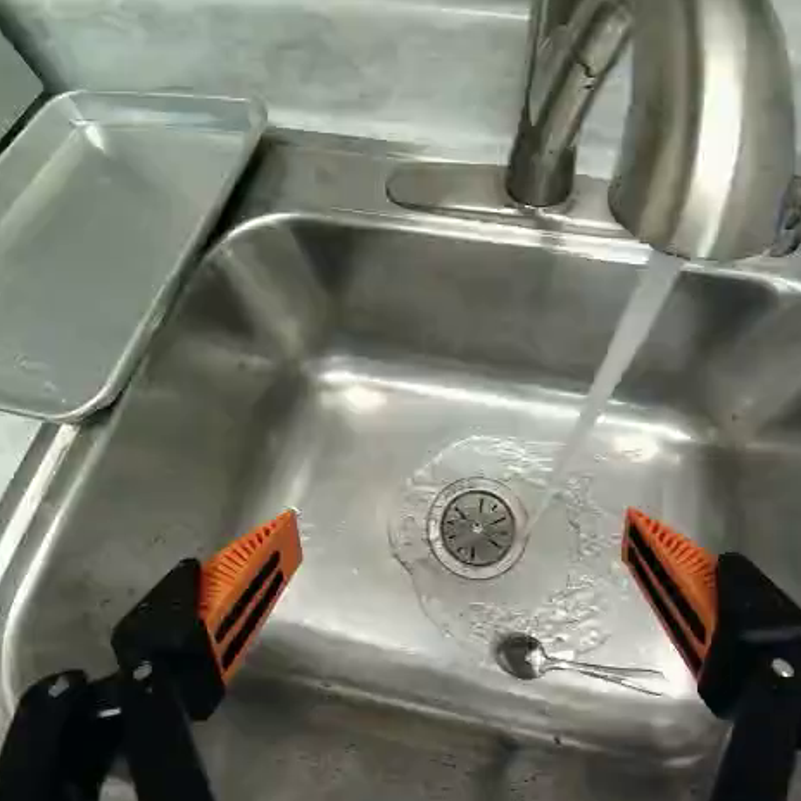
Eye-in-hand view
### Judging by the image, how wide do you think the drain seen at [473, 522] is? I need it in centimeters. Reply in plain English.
The drain seen at [473, 522] has a width of 10.3 centimeters.

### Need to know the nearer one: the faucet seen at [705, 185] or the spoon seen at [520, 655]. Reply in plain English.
Comparing how far the faucet seen at [705, 185] and the spoon seen at [520, 655] are from the camera, the nearer is the faucet.

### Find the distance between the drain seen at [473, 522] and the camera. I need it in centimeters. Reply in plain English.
Relative to the camera, the drain seen at [473, 522] sits at a depth of 45.6 centimeters.

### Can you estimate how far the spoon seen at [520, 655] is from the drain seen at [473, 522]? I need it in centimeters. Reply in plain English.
Taking depth into account, the drain seen at [473, 522] and the spoon seen at [520, 655] are 13.8 centimeters apart.

